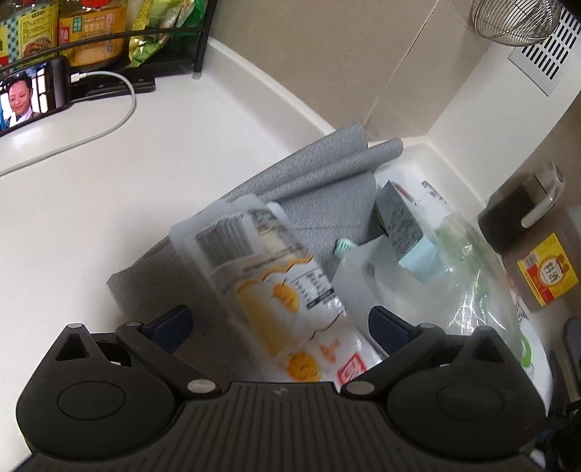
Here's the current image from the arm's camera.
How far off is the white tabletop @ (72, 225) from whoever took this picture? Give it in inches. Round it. about 7 in
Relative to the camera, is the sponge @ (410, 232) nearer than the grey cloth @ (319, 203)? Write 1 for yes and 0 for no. 1
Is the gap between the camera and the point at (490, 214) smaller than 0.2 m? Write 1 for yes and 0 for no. 0
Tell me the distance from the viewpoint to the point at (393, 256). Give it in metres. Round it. about 0.20 m
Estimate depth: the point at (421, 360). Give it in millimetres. about 72 mm
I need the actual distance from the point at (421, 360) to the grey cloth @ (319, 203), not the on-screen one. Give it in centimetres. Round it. about 18 cm
